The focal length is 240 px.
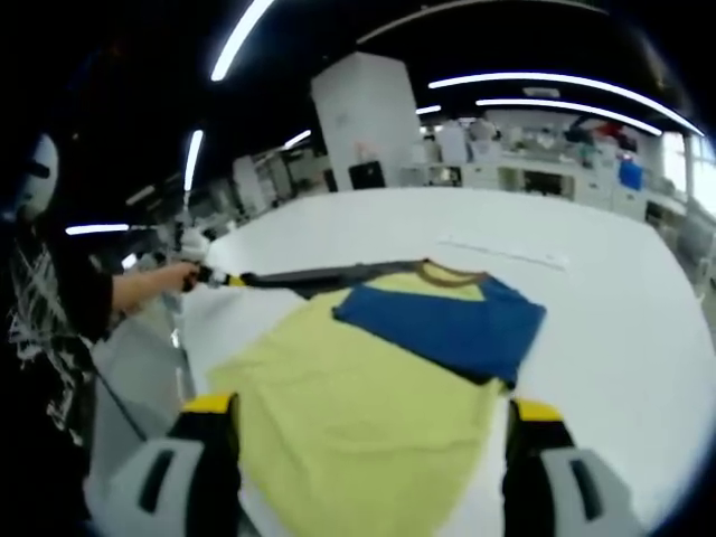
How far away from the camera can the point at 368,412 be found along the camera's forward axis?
0.222 m

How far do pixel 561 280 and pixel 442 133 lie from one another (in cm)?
235.5

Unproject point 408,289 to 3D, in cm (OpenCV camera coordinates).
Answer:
(6.8, -0.1, 38.9)

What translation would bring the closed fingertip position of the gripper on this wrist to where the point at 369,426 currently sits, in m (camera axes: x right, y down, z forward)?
(-0.010, 0.082, 0.080)

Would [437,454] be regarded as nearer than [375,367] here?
Yes

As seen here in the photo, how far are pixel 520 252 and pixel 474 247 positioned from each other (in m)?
0.105

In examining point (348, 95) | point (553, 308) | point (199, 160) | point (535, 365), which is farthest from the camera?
point (199, 160)

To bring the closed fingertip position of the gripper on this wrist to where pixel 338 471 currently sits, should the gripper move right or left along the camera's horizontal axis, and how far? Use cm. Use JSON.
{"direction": "left", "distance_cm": 3.9}

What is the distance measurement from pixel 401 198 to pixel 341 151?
7.784ft

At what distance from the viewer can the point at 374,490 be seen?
149 mm

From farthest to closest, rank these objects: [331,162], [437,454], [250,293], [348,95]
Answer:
[331,162] > [348,95] > [250,293] > [437,454]

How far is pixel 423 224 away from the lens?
660 mm

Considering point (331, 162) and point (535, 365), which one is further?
point (331, 162)

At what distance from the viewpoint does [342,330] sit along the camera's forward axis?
34.3cm

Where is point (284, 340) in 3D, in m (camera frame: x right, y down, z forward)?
(-0.132, 0.081, 0.350)

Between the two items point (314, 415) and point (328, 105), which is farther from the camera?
point (328, 105)

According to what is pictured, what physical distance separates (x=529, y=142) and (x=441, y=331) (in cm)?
608.3

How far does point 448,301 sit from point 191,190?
580.6 centimetres

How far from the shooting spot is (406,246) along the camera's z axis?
1.795 ft

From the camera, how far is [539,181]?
223.4 cm

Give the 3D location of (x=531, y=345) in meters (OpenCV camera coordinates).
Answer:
(0.202, 0.068, 0.234)

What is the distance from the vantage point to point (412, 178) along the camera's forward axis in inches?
108.13

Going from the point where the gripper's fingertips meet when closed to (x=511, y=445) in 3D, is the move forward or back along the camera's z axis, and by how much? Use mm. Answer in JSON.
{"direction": "back", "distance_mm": 59}

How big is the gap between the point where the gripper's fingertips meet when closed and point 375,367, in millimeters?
151

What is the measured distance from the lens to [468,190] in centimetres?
95.1

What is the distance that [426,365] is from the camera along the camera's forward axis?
258mm

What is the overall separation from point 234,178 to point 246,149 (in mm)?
740
